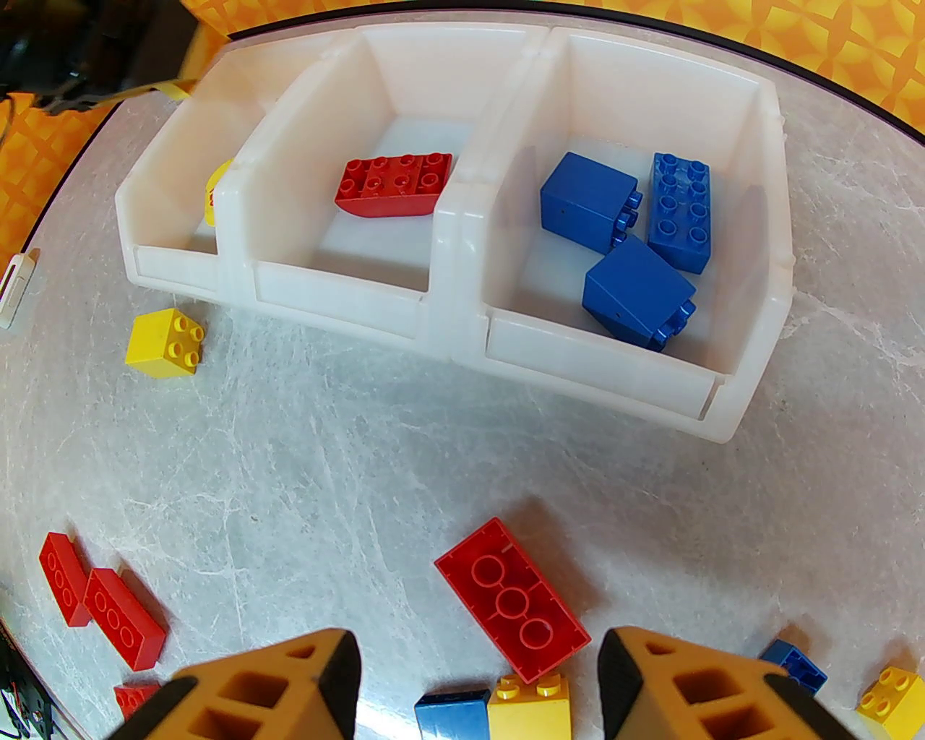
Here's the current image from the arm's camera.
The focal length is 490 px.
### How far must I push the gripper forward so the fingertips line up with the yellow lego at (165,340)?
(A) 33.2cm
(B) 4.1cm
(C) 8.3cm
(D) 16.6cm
(D)

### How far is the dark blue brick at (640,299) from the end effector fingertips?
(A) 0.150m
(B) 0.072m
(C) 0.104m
(A)

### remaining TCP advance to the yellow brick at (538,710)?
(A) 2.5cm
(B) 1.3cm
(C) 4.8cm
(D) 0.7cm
(A)

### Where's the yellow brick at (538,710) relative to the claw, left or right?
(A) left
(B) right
(B)

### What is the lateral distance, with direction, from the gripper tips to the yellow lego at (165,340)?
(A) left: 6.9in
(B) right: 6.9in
(A)

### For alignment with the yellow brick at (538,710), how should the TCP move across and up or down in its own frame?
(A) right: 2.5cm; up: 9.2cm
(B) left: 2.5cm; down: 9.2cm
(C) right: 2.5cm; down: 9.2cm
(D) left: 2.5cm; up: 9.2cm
(C)

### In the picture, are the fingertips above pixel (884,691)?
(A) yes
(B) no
(A)

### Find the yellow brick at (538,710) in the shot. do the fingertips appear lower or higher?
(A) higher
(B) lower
(A)

